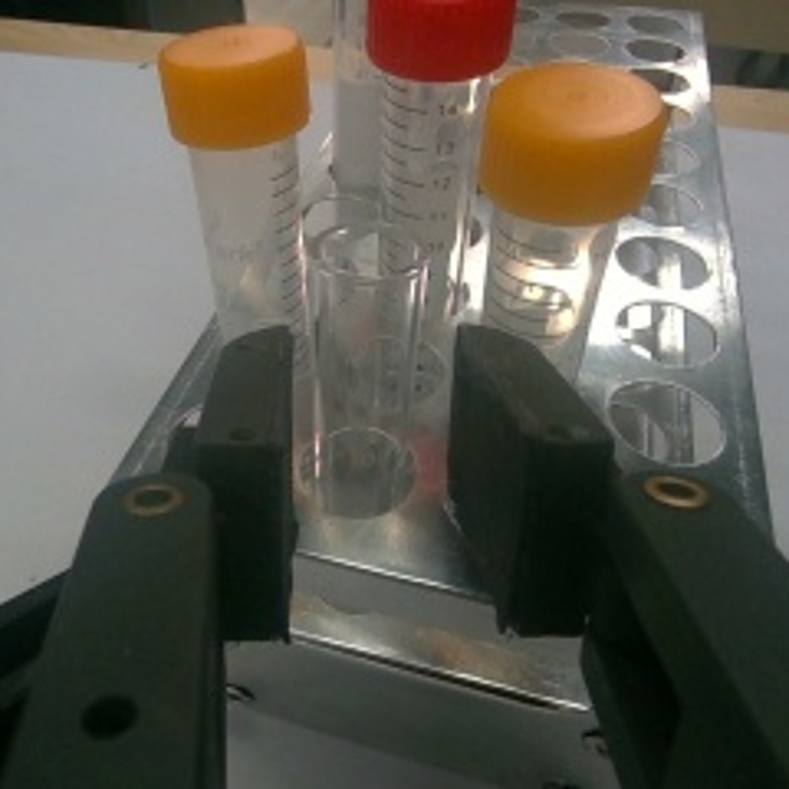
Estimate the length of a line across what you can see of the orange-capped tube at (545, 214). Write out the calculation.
True span: about 3.4 cm
Endpoints: (507, 330), (595, 65)
Span in pixels = sqrt((595 - 507)^2 + (330 - 65)^2) = 279 px
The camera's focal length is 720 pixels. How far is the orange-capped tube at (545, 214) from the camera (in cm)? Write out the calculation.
Depth = focal length * true span / span in pixels = 720 * 3.4 / 279 = 8.8 cm
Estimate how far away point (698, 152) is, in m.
0.182
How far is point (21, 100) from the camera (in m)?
0.386
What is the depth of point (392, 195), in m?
0.104
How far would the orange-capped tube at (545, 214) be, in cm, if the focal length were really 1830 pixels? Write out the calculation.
Depth = focal length * true span / span in pixels = 1830 * 3.4 / 279 = 22.3 cm
